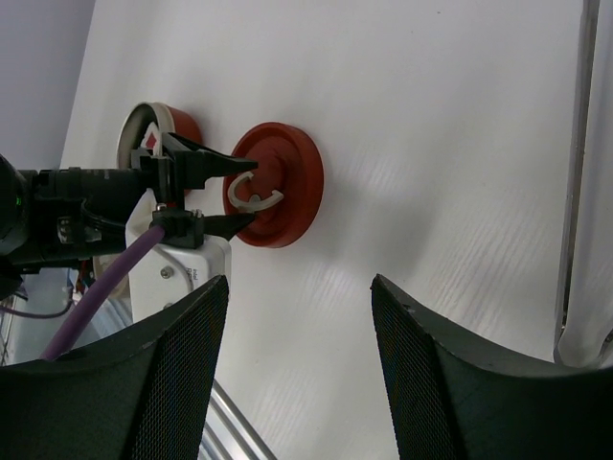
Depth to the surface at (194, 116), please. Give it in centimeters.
45.7 cm or so.

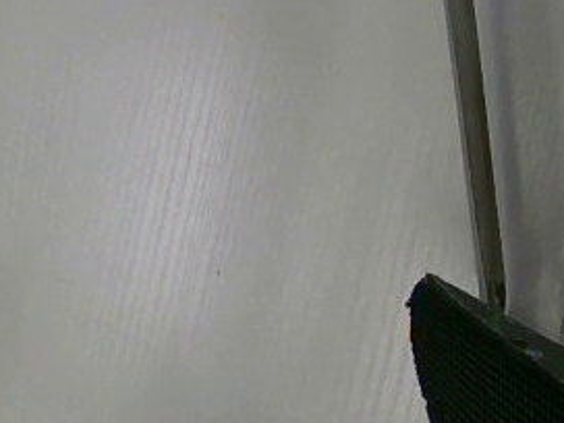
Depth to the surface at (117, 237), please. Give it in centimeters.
31.0 cm or so.

